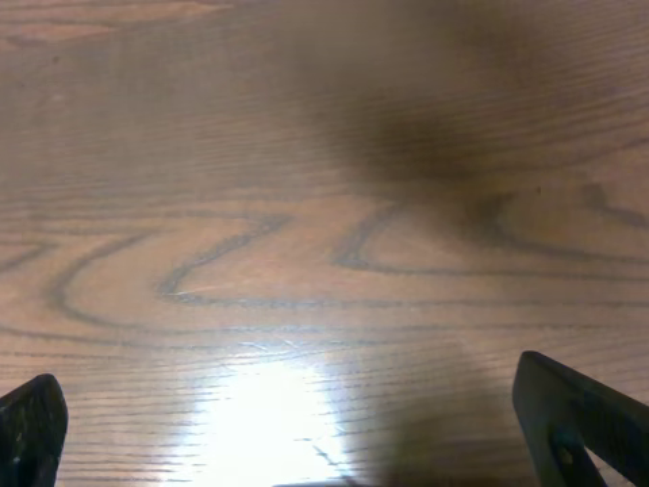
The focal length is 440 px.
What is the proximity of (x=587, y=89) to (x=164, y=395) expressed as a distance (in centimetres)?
37.7

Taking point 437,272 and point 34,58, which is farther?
point 34,58

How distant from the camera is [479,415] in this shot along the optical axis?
0.31 metres

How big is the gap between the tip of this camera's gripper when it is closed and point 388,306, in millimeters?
230

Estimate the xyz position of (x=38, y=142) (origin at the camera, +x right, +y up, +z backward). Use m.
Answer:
(-0.244, 0.086, -0.348)

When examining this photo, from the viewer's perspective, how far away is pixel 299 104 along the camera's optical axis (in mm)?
339

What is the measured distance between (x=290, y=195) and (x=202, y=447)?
19.7cm

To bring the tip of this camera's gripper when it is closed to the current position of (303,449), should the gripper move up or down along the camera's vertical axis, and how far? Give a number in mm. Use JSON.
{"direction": "down", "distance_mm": 111}

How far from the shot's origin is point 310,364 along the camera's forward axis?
31.6cm

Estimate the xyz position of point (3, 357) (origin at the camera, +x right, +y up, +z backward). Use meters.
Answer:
(-0.262, -0.094, -0.330)

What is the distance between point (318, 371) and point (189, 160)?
189 millimetres

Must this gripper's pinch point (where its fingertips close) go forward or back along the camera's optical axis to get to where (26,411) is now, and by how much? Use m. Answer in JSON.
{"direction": "back", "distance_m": 0.021}

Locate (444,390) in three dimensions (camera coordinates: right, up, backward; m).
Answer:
(0.080, -0.100, -0.309)

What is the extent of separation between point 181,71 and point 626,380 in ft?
1.27

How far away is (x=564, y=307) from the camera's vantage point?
0.31m

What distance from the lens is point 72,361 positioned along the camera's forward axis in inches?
12.87

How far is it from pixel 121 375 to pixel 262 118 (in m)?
0.23

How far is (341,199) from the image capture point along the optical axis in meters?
0.33

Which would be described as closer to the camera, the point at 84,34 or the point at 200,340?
the point at 200,340

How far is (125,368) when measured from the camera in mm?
323

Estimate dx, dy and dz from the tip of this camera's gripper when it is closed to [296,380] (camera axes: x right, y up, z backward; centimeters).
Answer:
(-1.0, -6.4, -22.1)

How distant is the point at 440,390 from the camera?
1.014 feet

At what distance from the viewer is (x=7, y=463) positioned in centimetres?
7.0

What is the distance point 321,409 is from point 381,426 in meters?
0.04

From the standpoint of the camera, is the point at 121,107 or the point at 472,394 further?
the point at 121,107
